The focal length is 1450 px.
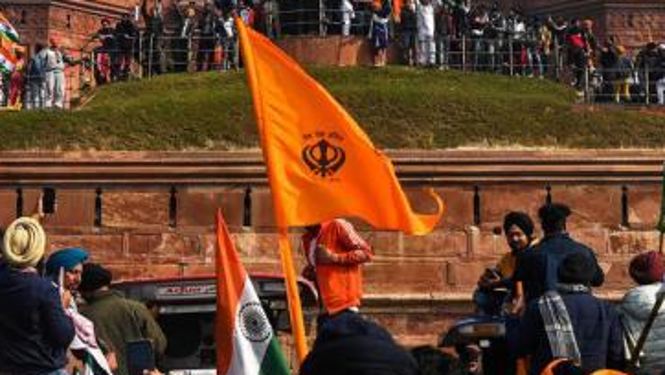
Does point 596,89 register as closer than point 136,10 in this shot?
Yes

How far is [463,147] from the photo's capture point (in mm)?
19033

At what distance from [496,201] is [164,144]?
4.38 meters

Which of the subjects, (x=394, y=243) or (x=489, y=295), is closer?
(x=489, y=295)

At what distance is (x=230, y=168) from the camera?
1845 cm

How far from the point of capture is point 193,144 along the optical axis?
19046 millimetres

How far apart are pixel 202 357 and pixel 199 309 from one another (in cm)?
51

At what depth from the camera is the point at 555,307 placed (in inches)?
296

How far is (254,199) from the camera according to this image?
18.4 meters

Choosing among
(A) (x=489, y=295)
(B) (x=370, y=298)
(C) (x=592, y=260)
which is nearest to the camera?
(C) (x=592, y=260)

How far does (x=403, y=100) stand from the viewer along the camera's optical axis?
65.9ft

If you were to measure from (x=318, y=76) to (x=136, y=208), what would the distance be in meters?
4.77

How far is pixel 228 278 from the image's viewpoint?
7.63 metres

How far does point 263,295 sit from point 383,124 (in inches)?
250

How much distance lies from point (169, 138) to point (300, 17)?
6582 millimetres

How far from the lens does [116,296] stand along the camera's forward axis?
29.5 ft

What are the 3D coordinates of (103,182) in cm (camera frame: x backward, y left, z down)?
(-1840, 289, -6)

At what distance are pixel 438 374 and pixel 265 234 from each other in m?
13.2

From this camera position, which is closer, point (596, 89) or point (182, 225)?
point (182, 225)

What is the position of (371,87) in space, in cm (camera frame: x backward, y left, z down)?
(-2068, -56, -143)

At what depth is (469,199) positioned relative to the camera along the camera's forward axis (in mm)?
18569

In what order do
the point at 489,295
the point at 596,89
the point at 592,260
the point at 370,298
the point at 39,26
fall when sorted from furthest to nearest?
1. the point at 39,26
2. the point at 596,89
3. the point at 370,298
4. the point at 489,295
5. the point at 592,260

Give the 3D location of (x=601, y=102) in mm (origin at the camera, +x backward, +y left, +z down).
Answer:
(-21522, -4004, -1270)
